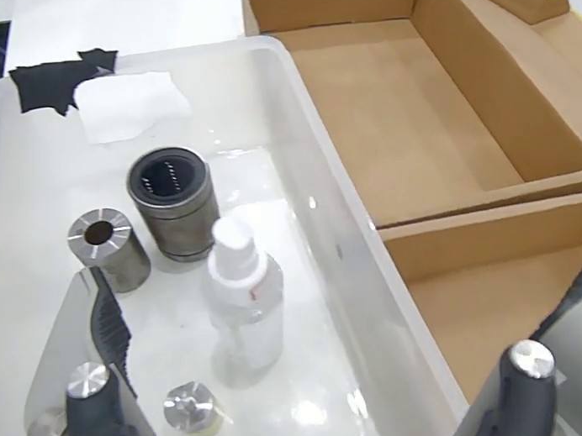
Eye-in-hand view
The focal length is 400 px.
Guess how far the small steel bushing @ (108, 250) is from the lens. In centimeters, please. 24.5
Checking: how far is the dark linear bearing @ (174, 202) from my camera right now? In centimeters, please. 24.3
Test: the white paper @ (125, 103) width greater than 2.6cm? Yes.
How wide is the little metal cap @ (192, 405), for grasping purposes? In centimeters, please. 2.5
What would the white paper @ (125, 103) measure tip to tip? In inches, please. 2.8
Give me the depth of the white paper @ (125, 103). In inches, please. 11.2
